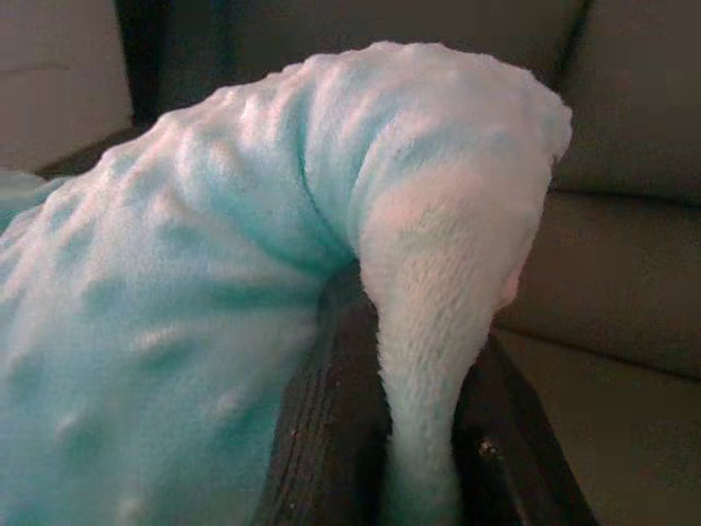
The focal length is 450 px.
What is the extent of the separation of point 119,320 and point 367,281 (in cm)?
5.0

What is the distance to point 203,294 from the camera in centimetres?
8.9

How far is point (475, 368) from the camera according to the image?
0.205 ft

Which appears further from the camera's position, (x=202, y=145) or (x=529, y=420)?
(x=202, y=145)

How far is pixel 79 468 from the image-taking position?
0.08 m

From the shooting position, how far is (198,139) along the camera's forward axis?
108mm

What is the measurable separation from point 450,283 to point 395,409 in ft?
0.06

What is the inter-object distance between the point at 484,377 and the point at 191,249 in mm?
64

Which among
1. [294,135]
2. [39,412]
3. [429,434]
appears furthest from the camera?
[294,135]

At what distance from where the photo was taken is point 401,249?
0.07m

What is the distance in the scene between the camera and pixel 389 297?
0.07 metres

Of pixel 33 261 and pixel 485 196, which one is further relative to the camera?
pixel 33 261

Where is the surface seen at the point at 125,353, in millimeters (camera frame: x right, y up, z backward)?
(-43, -18, -82)

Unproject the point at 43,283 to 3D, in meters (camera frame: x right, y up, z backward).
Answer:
(-0.066, -0.006, -0.093)

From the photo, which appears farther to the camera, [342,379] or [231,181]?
[231,181]

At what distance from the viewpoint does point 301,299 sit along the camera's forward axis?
9.7cm

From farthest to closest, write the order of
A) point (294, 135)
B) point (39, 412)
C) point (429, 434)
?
point (294, 135) → point (39, 412) → point (429, 434)

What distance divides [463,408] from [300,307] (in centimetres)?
4.6

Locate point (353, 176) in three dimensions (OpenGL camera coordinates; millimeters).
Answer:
(0, 16, -89)

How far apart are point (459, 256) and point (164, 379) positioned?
0.190 feet

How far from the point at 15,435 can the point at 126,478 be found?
23 mm

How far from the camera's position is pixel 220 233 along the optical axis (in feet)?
0.32

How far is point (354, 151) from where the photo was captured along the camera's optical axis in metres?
0.09
